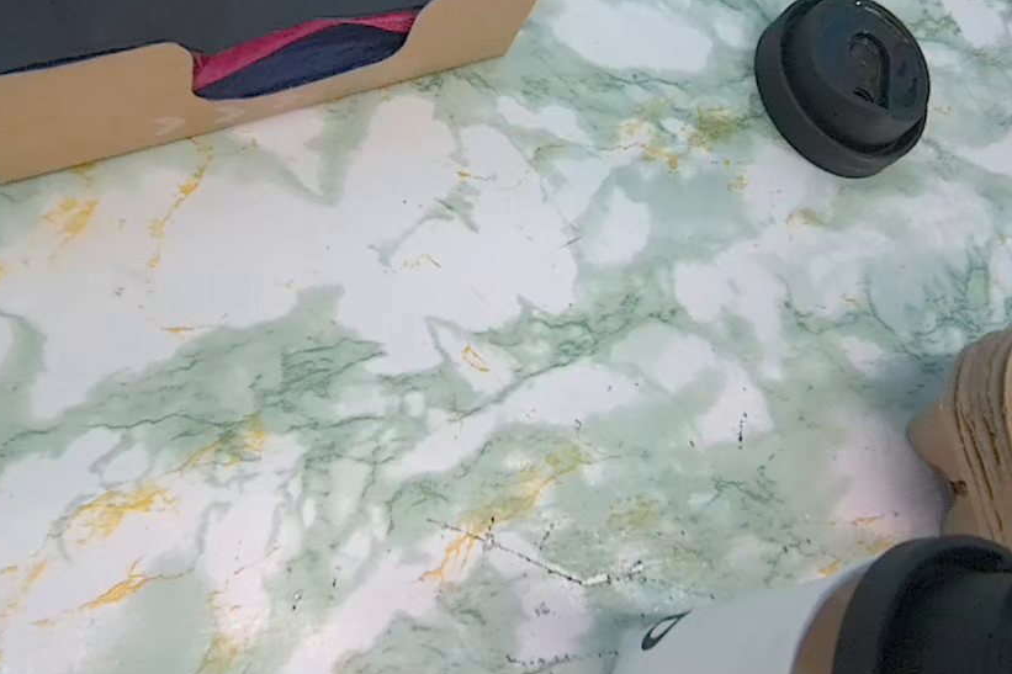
> Suppose someone pokes the cardboard box at pixel (72,113) so it slides left in the picture; does it go away from the centre or toward the centre of the frame?
away from the centre
> Which side should I shove the black lid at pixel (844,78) from, right or left, so it slides out of the frame across the more distant side edge?
right
